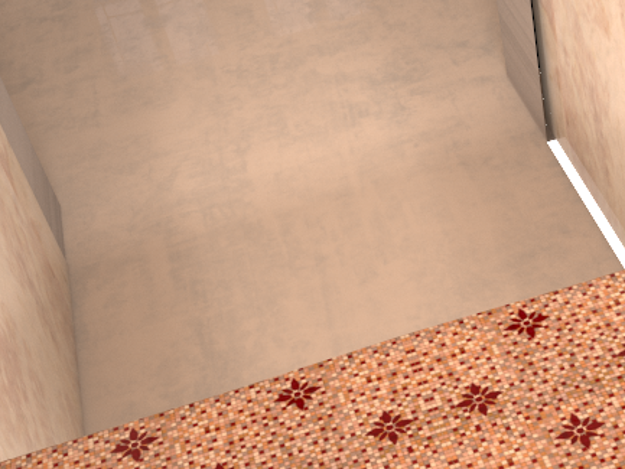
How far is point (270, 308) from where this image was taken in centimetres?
933

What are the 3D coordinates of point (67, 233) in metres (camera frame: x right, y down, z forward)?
(-1.96, 0.00, 10.60)

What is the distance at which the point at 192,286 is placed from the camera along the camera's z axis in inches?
383

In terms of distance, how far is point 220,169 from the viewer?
35.6ft

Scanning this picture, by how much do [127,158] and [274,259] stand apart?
2.15 meters

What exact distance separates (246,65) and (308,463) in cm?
830

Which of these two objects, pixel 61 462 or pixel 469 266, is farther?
pixel 469 266

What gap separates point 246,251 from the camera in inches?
390

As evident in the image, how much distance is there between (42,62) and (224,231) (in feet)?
12.1

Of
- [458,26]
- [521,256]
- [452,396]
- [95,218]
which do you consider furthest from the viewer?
[458,26]

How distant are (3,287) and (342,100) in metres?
4.26

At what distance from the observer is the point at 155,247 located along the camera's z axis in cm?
1020

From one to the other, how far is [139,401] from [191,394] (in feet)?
1.20

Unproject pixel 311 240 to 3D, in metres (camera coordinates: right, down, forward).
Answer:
(0.00, 0.05, 9.84)

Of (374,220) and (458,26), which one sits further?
(458,26)

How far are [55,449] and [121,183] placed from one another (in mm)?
6723

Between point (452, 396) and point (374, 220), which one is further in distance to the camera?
point (374, 220)

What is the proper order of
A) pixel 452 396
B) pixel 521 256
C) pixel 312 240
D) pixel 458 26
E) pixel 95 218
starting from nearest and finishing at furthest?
pixel 452 396 < pixel 521 256 < pixel 312 240 < pixel 95 218 < pixel 458 26

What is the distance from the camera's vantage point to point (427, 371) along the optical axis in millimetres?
4277

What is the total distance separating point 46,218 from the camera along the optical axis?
10.1 meters

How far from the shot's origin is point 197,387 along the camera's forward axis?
29.1 feet

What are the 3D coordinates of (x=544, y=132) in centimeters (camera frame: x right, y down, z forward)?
(185, -82, 1013)

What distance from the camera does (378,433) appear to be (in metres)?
4.11
